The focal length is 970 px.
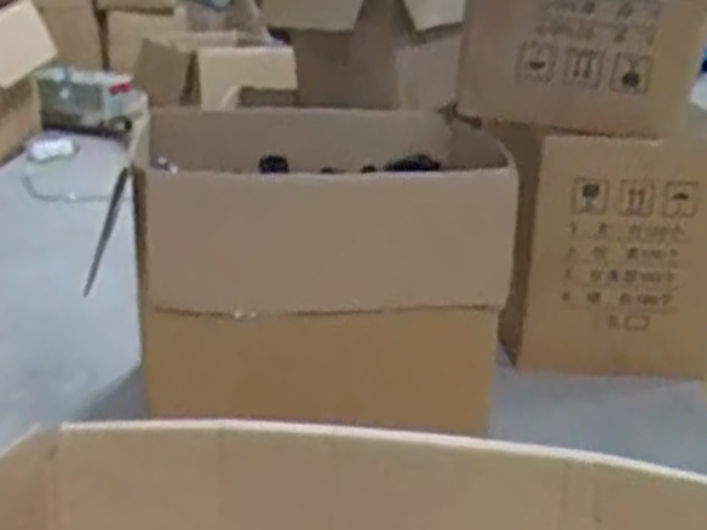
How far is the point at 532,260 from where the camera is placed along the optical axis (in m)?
1.81

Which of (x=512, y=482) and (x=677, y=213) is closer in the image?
(x=512, y=482)

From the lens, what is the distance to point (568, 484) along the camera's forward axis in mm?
698

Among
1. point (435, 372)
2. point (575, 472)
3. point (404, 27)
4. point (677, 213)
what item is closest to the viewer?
point (575, 472)

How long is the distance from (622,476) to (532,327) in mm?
1179

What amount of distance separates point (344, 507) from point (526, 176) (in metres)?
1.15

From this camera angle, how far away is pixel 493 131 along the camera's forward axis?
70.26 inches

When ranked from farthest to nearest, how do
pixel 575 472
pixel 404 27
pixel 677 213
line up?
1. pixel 404 27
2. pixel 677 213
3. pixel 575 472

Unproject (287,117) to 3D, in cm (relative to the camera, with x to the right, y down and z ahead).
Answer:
(-11.6, -25.9, 170.7)

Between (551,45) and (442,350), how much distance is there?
1.854 feet

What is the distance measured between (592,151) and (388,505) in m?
1.15

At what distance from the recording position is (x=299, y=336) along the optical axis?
149.7cm

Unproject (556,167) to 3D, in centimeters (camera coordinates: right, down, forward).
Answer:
(36.3, -17.4, 175.5)

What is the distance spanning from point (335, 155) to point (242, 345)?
411 millimetres

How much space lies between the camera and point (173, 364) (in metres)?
1.49

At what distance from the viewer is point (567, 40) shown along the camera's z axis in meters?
1.67

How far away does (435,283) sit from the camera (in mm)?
1582

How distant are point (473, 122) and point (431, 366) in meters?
0.49

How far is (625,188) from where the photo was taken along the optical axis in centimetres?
174.3

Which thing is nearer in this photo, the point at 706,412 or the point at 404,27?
the point at 706,412

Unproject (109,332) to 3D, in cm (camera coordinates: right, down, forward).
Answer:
(-45.4, 12.5, 179.6)

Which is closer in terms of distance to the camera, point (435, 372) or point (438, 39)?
point (435, 372)

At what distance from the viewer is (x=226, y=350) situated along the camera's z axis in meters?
1.48
